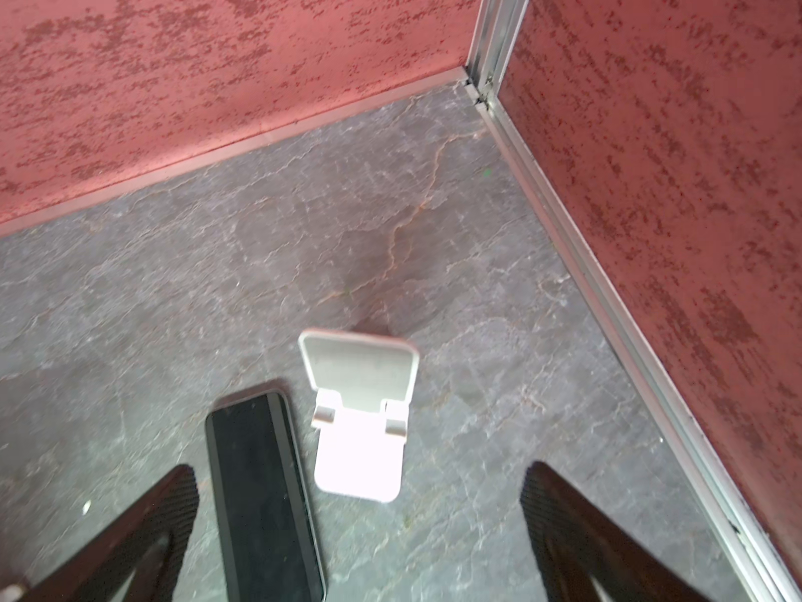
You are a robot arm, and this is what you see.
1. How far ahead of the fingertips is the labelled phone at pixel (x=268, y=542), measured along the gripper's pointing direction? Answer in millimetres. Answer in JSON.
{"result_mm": 84}
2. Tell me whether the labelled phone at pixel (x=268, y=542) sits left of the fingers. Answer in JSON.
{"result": true}
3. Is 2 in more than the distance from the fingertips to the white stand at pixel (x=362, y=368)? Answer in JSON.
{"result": false}
